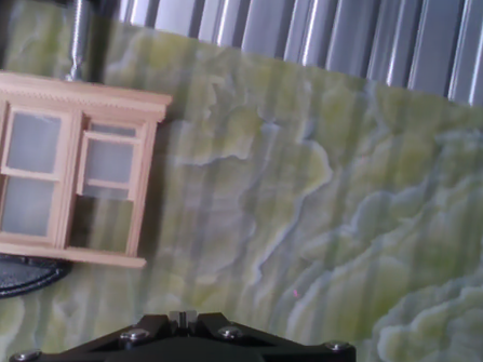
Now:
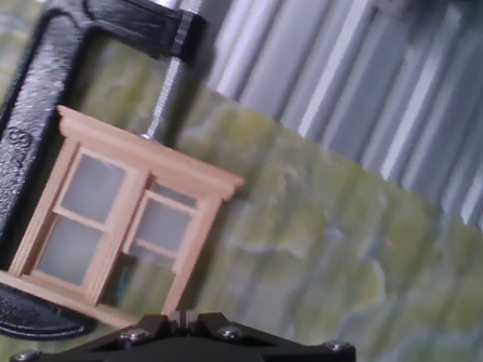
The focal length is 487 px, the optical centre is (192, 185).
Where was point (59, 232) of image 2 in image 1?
[13, 192]
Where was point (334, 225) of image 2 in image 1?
[269, 121]
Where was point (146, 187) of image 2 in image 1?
[83, 129]
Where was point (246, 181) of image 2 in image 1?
[176, 99]
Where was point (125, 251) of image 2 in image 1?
[79, 192]
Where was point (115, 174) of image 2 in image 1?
[50, 124]
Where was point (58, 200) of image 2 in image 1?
[3, 161]
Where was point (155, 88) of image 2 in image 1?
[67, 35]
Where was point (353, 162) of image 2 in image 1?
[273, 57]
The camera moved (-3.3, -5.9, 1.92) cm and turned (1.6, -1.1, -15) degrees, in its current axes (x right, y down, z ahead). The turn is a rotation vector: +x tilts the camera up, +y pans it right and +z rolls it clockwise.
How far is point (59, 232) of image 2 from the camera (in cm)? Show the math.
In image 1: (13, 192)
Lens distortion: small
Corrected for the turn = (13, 192) rotated by (-1.6, 1.1, 15) degrees = (26, 160)
Parallax in y = 160 − 232 = -72 px
Pixels from centre = 160 − 185 = -25 px
Depth = (focal length × move down − pixels from centre × move ahead) / parallax = (487 × (-5.9) − (-25) × 1.92) / (-72) = (-2873.3 − (-48)) / (-72) = -2825.3 / (-72) = 39.2 cm
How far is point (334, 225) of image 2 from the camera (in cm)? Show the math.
In image 1: (269, 121)
Lens distortion: small
Corrected for the turn = (269, 121) rotated by (-1.6, 1.1, 15) degrees = (290, 158)
Parallax in y = 158 − 225 = -67 px
Pixels from centre = 158 − 185 = -27 px
Depth = (focal length × move down − pixels from centre × move ahead) / parallax = (487 × (-5.9) − (-27) × 1.92) / (-67) = (-2873.3 − (-51.84)) / (-67) = -2821.46 / (-67) = 42.1 cm
